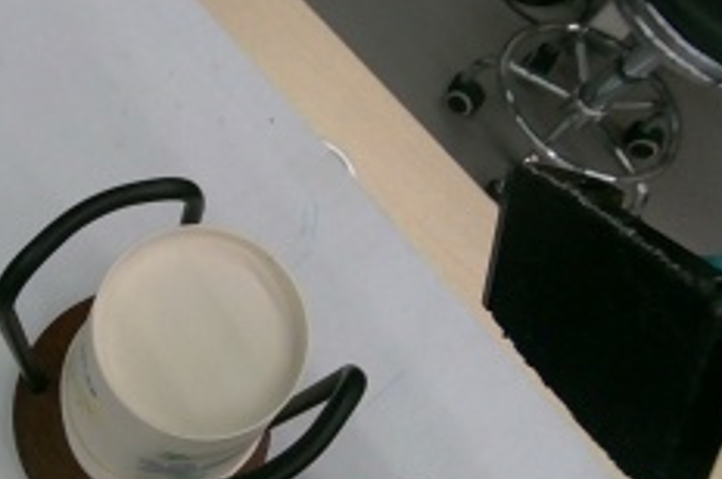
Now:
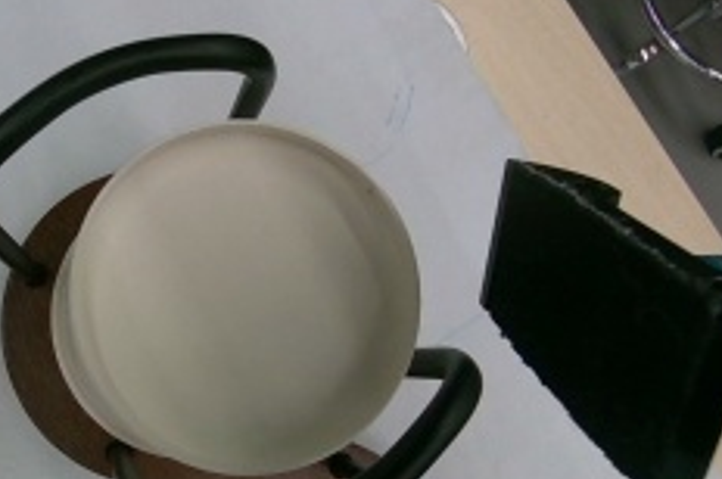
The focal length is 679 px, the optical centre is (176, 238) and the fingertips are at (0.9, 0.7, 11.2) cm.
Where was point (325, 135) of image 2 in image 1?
[249, 236]
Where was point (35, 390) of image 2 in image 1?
out of view
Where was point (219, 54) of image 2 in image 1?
[164, 190]
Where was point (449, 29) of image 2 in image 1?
[340, 160]
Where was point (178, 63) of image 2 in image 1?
[135, 199]
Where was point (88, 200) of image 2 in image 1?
[77, 315]
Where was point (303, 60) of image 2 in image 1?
[229, 195]
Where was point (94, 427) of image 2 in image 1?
out of view
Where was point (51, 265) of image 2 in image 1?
[50, 374]
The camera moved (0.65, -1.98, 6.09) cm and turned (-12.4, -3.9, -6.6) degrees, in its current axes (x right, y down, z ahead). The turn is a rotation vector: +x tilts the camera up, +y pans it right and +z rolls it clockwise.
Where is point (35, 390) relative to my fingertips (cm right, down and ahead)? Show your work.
Match in image 1: out of view, so can't triangulate
Depth ≈ 22.1 cm
Right of the camera = (x − centre x) × depth / focal length = (35 − 176) × 22.1 / 679 = -4.6 cm
Down from the camera = (y − centre y) × depth / focal length = (390 − 238) × 22.1 / 679 = 4.9 cm
Offset = (right, down, depth) − fingertips = (-4.6, 4.9, 22.1) − (0.9, 0.7, 11.2) = (-5.5, 4.2, 10.9) cm
Is that point where the fingertips would close? no
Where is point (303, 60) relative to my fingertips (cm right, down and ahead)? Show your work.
Match in image 1: (229, 195)
Lens distortion: small, but the shift is too small to rely on once the turn is undone
Depth ≈ 26.2 cm
Right of the camera = (x − centre x) × depth / focal length = (303 − 176) × 26.2 / 679 = 4.9 cm
Down from the camera = (y − centre y) × depth / focal length = (60 − 238) × 26.2 / 679 = -6.9 cm
Offset = (right, down, depth) − fingertips = (4.9, -6.9, 26.2) − (0.9, 0.7, 11.2) = (4.0, -7.6, 15.0) cm
Is that point where the fingertips would close? no
